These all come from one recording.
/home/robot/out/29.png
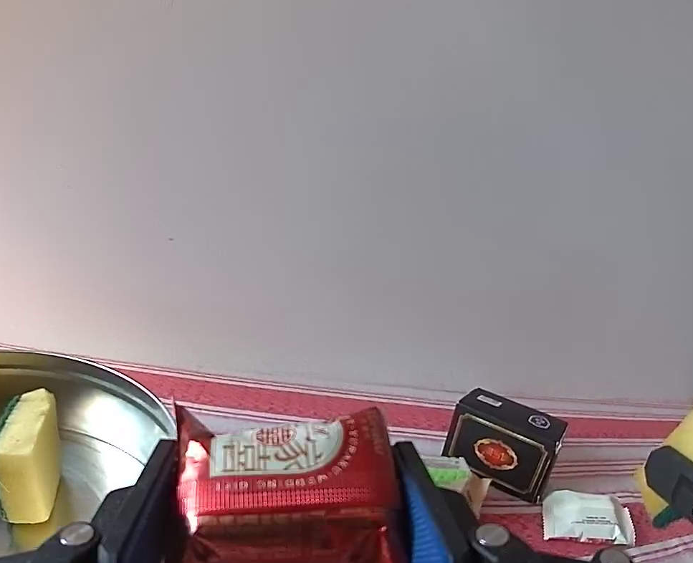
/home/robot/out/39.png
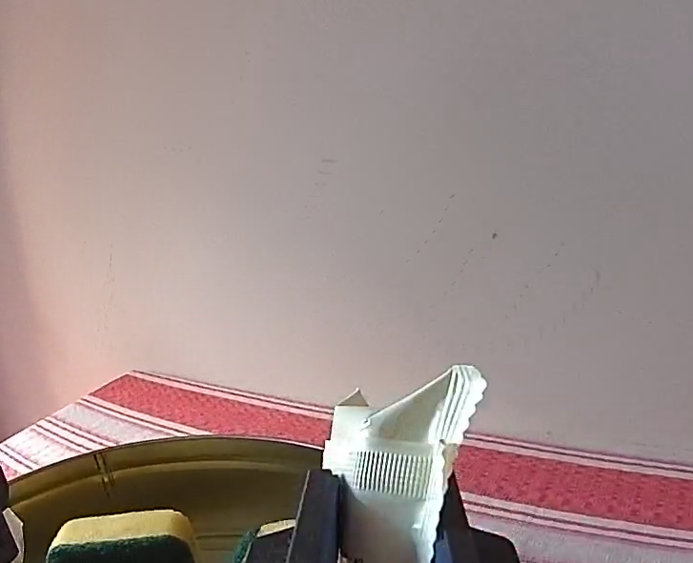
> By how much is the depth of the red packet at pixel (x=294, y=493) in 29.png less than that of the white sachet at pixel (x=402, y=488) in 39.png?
0.026 m.
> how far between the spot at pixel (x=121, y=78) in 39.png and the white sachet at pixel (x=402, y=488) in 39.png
0.483 m.
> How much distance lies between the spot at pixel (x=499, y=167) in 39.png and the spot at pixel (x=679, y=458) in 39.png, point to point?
0.233 m.
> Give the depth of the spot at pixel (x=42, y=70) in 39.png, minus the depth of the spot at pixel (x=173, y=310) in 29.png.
0.104 m.
